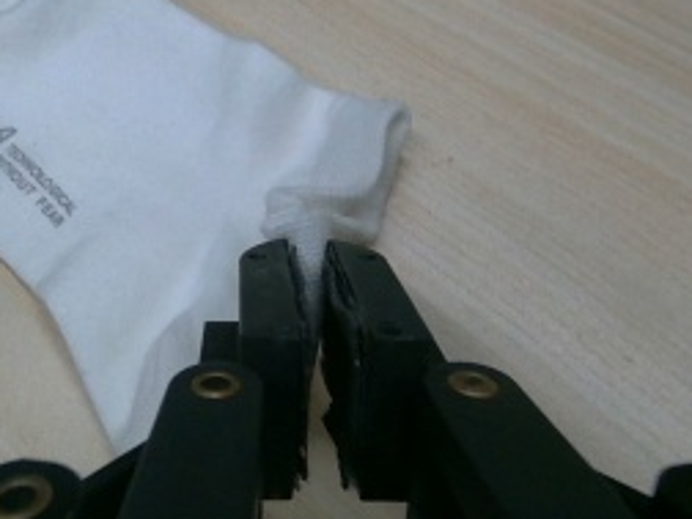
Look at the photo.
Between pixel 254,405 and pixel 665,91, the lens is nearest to pixel 254,405.
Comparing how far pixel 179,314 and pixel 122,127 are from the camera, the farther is pixel 122,127.
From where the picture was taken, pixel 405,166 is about 14 centimetres away.
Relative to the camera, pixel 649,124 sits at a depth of 15 centimetres.
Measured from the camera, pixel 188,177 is 13 centimetres away.
